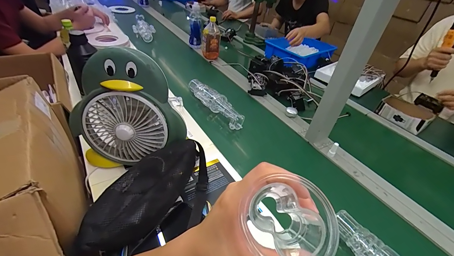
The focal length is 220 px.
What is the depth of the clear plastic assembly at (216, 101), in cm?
81.9
